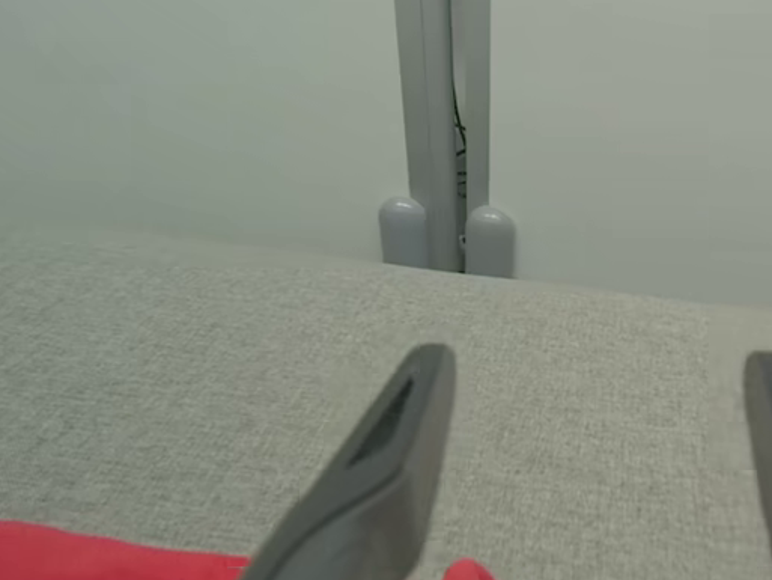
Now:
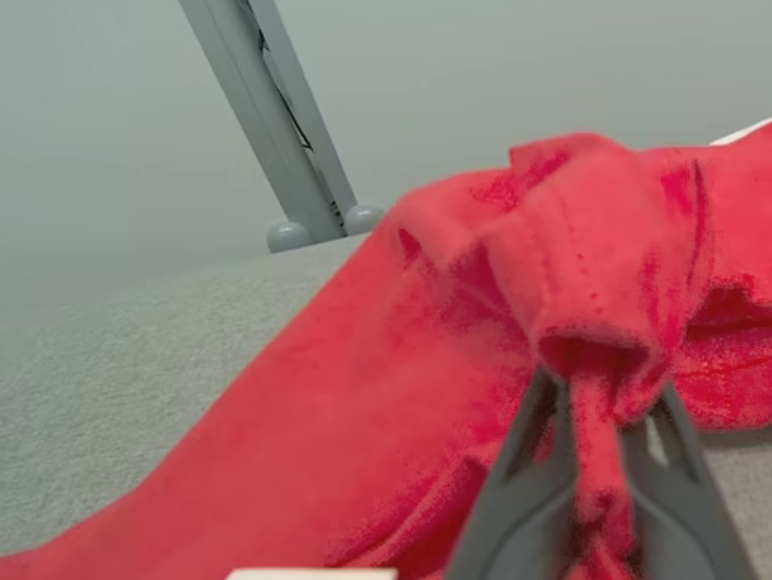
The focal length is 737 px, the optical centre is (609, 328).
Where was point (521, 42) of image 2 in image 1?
[733, 97]
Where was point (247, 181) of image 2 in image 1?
[384, 139]
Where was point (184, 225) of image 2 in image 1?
[300, 161]
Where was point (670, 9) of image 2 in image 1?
out of view
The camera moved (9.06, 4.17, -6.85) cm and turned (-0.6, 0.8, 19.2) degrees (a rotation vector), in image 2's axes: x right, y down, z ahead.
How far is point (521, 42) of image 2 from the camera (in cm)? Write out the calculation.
Match in image 1: (733, 97)
Lens distortion: small
Without the rotation = (733, 97) rotated by (0.6, -0.8, -19.2) degrees = (639, 63)
Shift in x = 639 - 521 = 118 px
Pixels from centre = 639 - 609 = 30 px
Depth = (focal length * move right - pixels from centre * move ahead) / shift = (737 * 9.06 - 30 * (-6.85)) / 118 = (6677.22 - (-205.5)) / 118 = 6882.72 / 118 = 58.3 cm
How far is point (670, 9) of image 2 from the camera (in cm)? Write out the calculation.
Match in image 1: out of view, so can't triangulate
Estimated depth ≈ 58.4 cm
